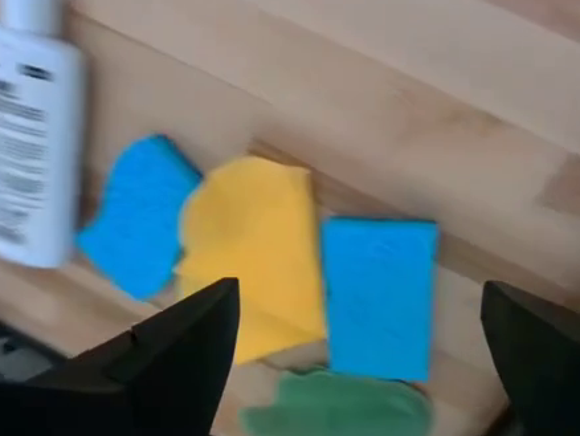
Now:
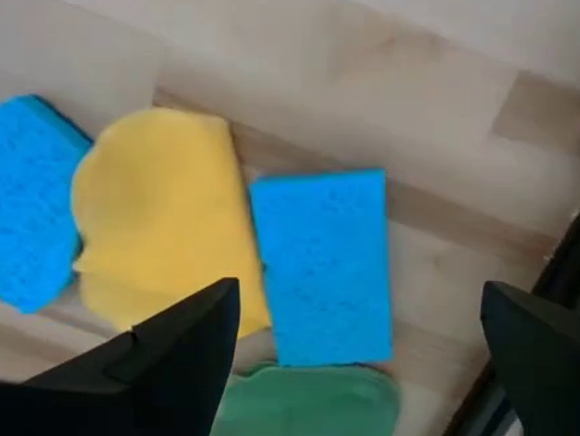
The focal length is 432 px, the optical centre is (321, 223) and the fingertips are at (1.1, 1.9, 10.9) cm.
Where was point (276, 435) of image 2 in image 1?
[320, 428]
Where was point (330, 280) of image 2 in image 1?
[379, 308]
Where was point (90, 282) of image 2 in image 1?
[186, 284]
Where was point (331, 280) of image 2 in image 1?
[380, 308]
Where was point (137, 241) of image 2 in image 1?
[225, 257]
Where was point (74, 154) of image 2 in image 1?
[187, 185]
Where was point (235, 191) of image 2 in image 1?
[308, 227]
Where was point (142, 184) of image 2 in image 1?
[235, 214]
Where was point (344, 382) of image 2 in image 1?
[384, 394]
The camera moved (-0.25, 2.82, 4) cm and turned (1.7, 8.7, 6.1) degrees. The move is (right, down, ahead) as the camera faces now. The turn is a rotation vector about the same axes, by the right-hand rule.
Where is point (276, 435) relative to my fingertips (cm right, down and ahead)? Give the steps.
Match in image 1: (320, 428)
Lens distortion: small
Corrected for the turn = (320, 428) rotated by (-1.7, -8.7, -6.1) degrees = (277, 448)
Parallax in y = 448 - 435 = 13 px
Pixels from centre = 448 - 223 = 225 px
Depth = (focal length * move down - pixels from centre * move ahead) / parallax = (432 * 2.82 - 225 * 4) / 13 = (1218.24 - 900) / 13 = 318.24 / 13 = 24.5 cm
Right of the camera = (x - centre x) * depth / focal length = (276 - 321) * 24.5 / 432 = -2.6 cm
Down from the camera = (y - centre y) * depth / focal length = (435 - 223) * 24.5 / 432 = 12.0 cm
Offset = (right, down, depth) - fingertips = (-2.6, 12.0, 24.5) - (1.1, 1.9, 10.9) = (-3.7, 10.1, 13.6) cm
Between the fingers? no
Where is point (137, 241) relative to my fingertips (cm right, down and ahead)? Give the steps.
Match in image 1: (225, 257)
Lens distortion: small
Corrected for the turn = (225, 257) rotated by (-1.7, -8.7, -6.1) degrees = (158, 286)
Parallax in y = 286 - 241 = 45 px
Pixels from centre = 286 - 223 = 63 px
Depth = (focal length * move down - pixels from centre * move ahead) / parallax = (432 * 2.82 - 63 * 4) / 45 = (1218.24 - 252) / 45 = 966.24 / 45 = 21.5 cm
Right of the camera = (x - centre x) * depth / focal length = (137 - 321) * 21.5 / 432 = -9.2 cm
Down from the camera = (y - centre y) * depth / focal length = (241 - 223) * 21.5 / 432 = 0.9 cm
Offset = (right, down, depth) - fingertips = (-9.2, 0.9, 21.5) - (1.1, 1.9, 10.9) = (-10.3, -1.0, 10.6) cm
Between the fingers? no
